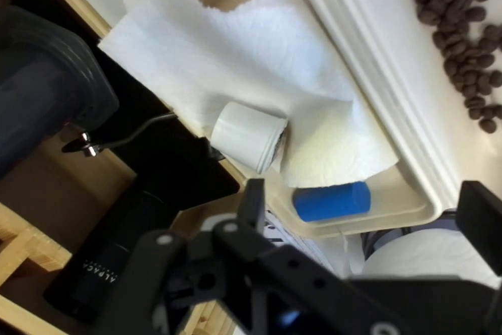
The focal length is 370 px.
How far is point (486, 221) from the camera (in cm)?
13.7
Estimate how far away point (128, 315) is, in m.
0.08
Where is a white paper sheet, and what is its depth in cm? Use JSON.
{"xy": [268, 58], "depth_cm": 19.3}
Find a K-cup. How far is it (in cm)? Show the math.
Location: (247, 136)
Opposite edges: (214, 125), (278, 148)
Size in pixels = √((278 - 214)² + (148 - 125)²) = 68 px
Real size ≈ 4.0 cm
Distance from the camera = focal length × real size / size in pixels = 370 × 4.0 / 68 = 21.8 cm
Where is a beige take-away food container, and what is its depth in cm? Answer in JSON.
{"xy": [404, 139], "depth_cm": 23.4}
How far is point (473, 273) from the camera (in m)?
0.25
